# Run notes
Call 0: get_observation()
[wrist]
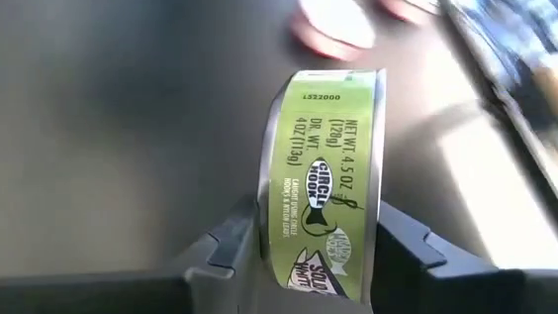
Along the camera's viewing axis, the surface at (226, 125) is 11.3 inches out.
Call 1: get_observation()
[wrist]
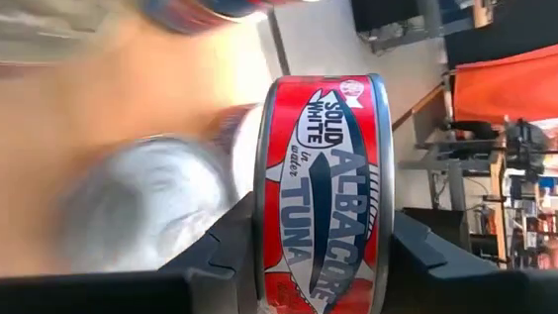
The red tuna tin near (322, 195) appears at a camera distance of 3.0 inches.
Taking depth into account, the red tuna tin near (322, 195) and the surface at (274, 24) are 73.3 inches apart.
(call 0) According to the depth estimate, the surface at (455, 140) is 17.5 inches from the camera.
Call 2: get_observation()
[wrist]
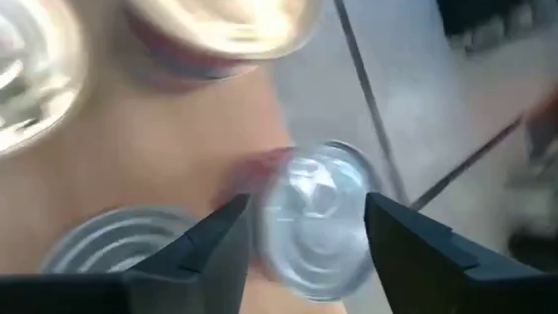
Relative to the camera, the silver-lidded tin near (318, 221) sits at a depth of 6.6 inches.
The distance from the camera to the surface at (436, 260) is 2.6 inches.
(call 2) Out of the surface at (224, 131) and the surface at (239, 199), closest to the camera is the surface at (239, 199).
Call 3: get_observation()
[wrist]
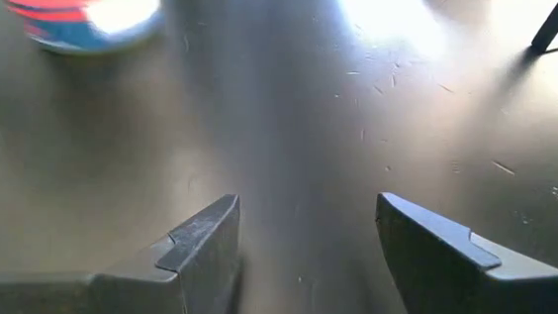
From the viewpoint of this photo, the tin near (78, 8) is 7.0 inches away.
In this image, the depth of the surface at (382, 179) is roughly 5.8 inches.
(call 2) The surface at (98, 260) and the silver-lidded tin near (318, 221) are 4.5 inches apart.
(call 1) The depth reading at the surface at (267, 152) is 3.2 inches.
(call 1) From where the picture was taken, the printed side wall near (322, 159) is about 3.0 inches away.
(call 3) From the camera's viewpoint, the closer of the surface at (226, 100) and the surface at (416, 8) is the surface at (226, 100).
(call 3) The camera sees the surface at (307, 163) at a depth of 6.0 inches.
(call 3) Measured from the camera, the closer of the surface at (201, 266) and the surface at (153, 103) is the surface at (201, 266).
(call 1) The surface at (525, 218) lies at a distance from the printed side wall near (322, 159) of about 165.2 inches.
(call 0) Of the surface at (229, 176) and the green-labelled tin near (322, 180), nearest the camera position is the green-labelled tin near (322, 180).
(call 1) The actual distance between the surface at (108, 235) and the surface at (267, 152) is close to 4.5 inches.
